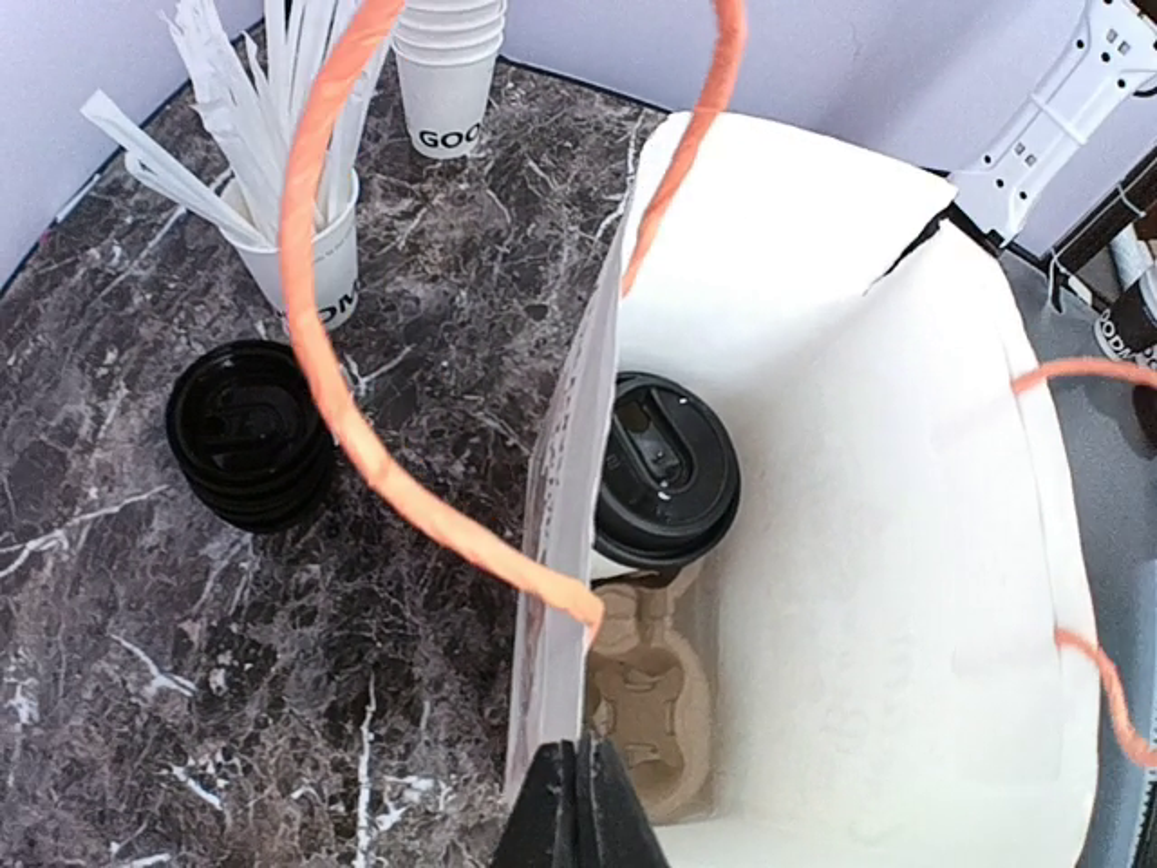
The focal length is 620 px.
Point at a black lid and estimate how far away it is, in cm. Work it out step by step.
Location: (669, 492)
Edges: (658, 567), (684, 390)
Apparent size = √((684 − 658)² + (567 − 390)²) = 179 px
Physical size ≈ 7.6 cm
Depth = focal length × physical size ÷ apparent size = 620 × 7.6 ÷ 179 = 26.3 cm
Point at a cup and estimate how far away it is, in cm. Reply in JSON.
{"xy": [443, 82], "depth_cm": 41.3}
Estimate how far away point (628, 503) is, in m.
0.237
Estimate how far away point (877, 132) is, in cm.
56.2
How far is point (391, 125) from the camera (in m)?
0.508
